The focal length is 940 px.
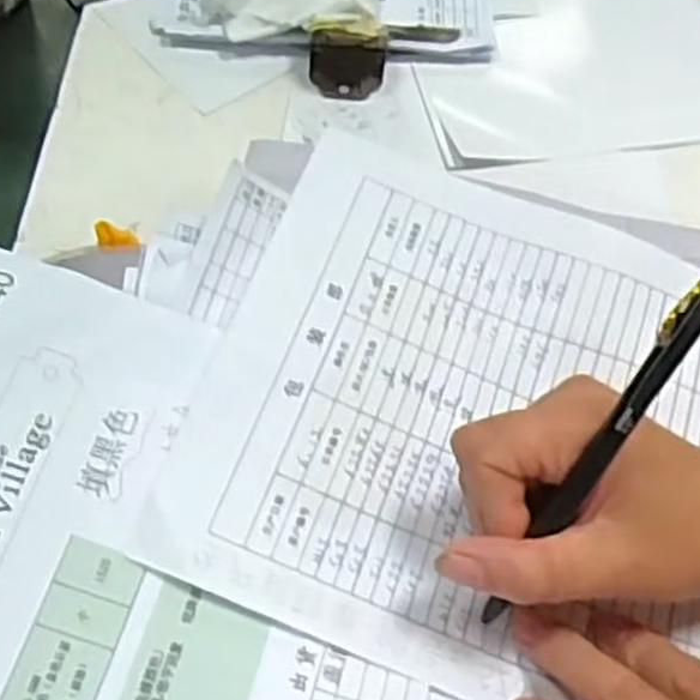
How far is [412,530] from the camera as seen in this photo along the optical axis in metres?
0.353

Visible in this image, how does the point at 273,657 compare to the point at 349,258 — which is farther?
the point at 349,258

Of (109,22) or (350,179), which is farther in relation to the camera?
(109,22)

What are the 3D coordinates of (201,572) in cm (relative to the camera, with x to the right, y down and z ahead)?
(-5.1, 7.7, 32.6)

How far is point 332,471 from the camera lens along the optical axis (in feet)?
1.161

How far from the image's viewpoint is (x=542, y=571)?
308 millimetres

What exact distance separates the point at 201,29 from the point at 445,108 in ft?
0.563

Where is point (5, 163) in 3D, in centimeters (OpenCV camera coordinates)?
(-20.3, -11.0, 54.5)

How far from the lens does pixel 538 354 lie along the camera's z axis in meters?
0.396

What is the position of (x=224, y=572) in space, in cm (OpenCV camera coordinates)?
(-4.4, 7.7, 32.9)

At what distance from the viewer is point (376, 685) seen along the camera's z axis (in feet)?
1.058

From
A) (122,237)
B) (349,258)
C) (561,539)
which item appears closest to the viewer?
(561,539)

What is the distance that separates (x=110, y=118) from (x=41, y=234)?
98 millimetres

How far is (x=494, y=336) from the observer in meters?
0.397

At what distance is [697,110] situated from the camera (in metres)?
0.608

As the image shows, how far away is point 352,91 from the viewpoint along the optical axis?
0.600 meters

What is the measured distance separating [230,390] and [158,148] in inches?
10.17

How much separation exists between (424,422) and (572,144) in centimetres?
28.5

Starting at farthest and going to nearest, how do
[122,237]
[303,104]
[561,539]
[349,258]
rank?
1. [303,104]
2. [122,237]
3. [349,258]
4. [561,539]

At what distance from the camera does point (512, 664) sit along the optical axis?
1.105 feet

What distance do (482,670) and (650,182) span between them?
341 millimetres

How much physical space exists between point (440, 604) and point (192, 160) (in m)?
0.327

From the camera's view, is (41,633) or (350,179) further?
(350,179)
